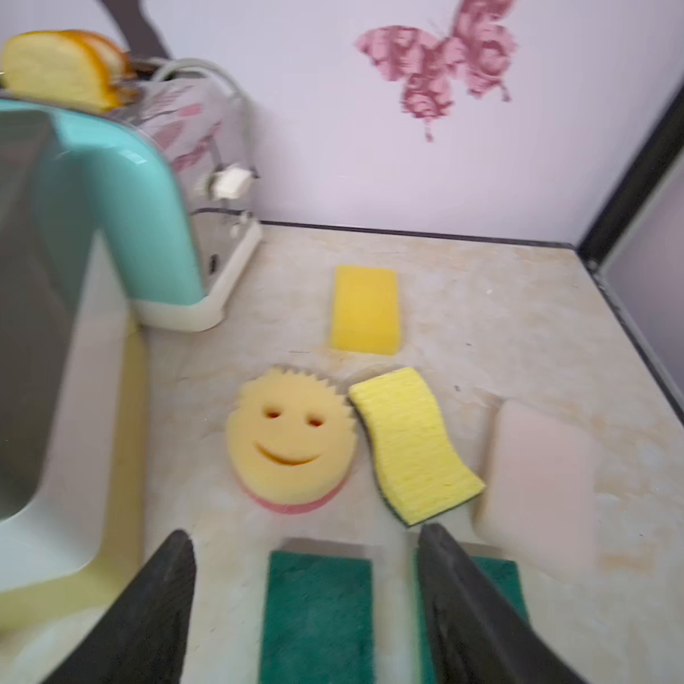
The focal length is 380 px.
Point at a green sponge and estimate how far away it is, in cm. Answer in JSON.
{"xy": [316, 635], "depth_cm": 22.9}
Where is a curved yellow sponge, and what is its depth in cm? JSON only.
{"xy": [423, 476], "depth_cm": 29.6}
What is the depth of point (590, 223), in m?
0.555
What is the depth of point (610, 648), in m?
0.250
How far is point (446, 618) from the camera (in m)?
0.084
